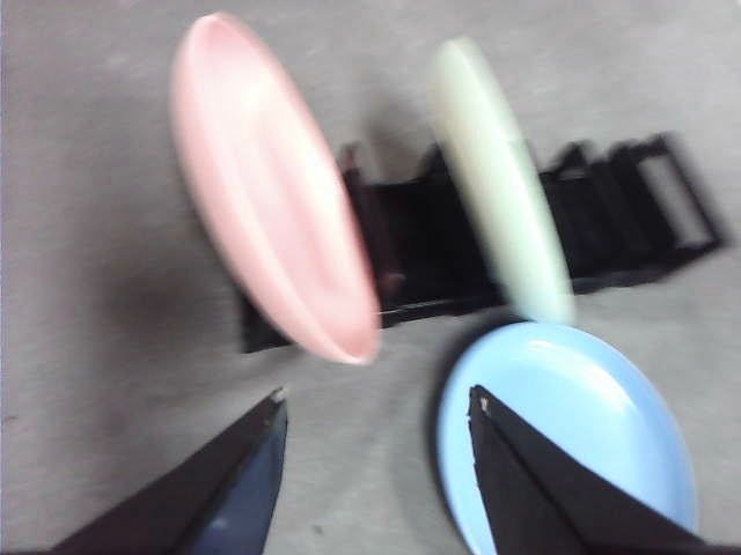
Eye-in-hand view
(1) How should I move — left/right, up/down — so the gripper aims at the pink plate @ x=272, y=186? Roughly is fine. Spell it out.
Solution: left: six centimetres, then up: two centimetres
(2) Say whether I should move up or down, in my camera's view, to point at the blue plate @ x=567, y=429.
Solution: down
(3) In the left-right direction, how far is the blue plate @ x=567, y=429 from the fingers? Roughly is fine. Spell it out.
Solution: right: fourteen centimetres
(4) What's the remaining forward stroke to the blue plate @ x=567, y=429? Roughly is fine. Spell it out.
Solution: twenty-three centimetres
